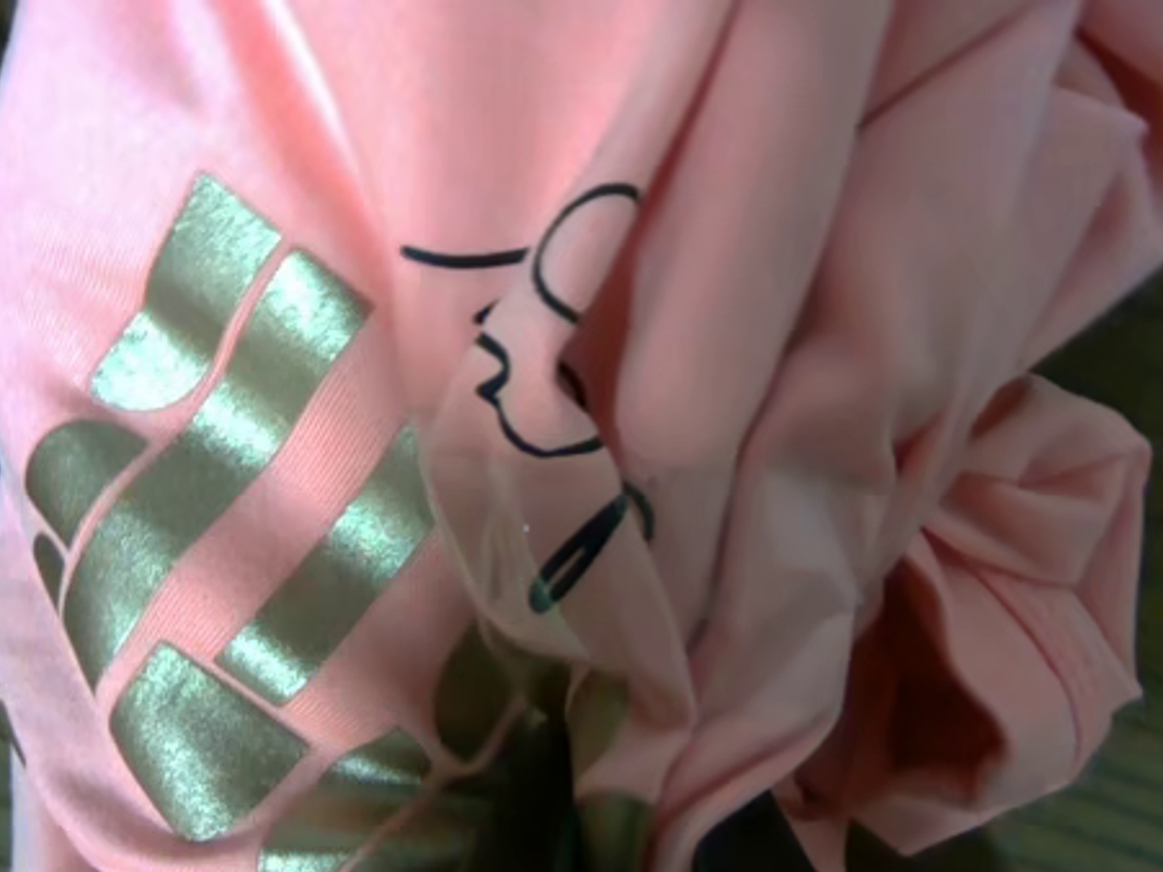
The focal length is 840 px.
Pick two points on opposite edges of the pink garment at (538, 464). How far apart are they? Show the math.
Real size ~ 12.6 cm
Edges: (3, 464), (1146, 464)
Size in pixels = 1146 - 3 = 1143 px
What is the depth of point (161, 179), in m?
0.08
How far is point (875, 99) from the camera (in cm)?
8.1
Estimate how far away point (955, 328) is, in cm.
8.3
